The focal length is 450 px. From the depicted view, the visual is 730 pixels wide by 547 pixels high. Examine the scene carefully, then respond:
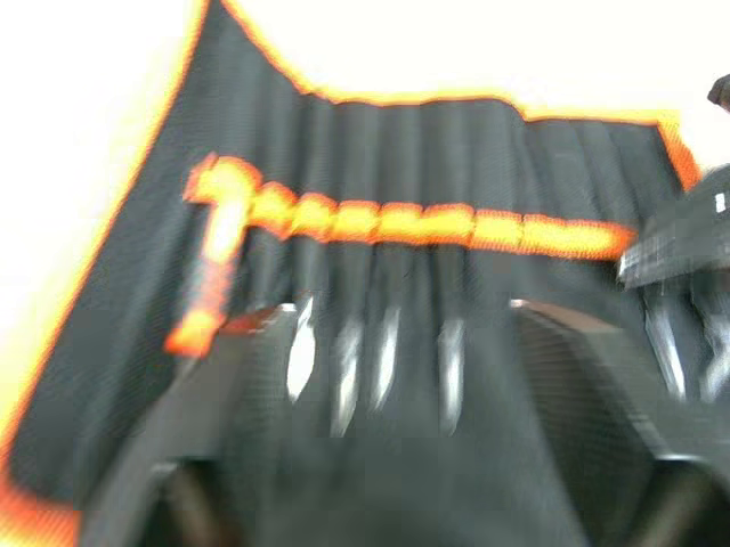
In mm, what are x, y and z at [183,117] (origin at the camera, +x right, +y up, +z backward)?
(-66, 56, -162)

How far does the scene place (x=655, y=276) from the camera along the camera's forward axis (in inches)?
5.39

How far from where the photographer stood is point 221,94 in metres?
0.170

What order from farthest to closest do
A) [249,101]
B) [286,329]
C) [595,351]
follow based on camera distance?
[249,101], [286,329], [595,351]

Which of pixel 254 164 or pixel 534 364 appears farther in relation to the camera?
pixel 254 164

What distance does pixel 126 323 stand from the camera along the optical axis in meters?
0.121

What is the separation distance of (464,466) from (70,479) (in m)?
0.096

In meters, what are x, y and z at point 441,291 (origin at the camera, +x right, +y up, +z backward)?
(0.024, -0.006, -0.140)

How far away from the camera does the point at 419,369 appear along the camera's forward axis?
0.128 m

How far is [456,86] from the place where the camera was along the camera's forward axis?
19.1cm

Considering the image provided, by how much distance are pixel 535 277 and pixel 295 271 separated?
3.03 inches

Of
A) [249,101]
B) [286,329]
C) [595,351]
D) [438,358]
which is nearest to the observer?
[595,351]

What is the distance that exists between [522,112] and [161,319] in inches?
6.26

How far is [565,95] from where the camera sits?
0.192 m

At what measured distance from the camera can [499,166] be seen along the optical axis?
165 mm

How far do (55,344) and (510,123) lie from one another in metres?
0.173

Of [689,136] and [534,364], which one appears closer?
[534,364]

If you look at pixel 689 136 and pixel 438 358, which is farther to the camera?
pixel 689 136

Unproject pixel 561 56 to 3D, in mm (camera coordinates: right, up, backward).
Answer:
(92, 101, -206)

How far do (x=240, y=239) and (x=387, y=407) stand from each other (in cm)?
6.7

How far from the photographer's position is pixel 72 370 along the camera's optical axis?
11.6cm

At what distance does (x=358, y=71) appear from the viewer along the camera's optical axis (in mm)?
194

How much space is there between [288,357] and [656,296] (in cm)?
12.1
